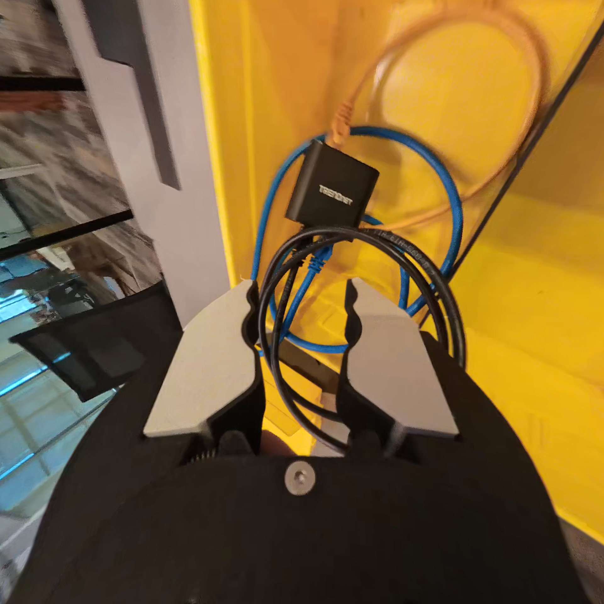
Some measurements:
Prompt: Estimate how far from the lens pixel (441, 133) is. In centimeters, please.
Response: 16.1 cm

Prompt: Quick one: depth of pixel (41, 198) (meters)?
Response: 3.627 m

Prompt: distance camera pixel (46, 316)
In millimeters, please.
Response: 4752 mm

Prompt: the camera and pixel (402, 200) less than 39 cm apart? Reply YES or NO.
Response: YES

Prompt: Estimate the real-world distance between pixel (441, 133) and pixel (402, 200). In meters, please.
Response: 0.047 m

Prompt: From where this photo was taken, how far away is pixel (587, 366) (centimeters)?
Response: 18.2 cm

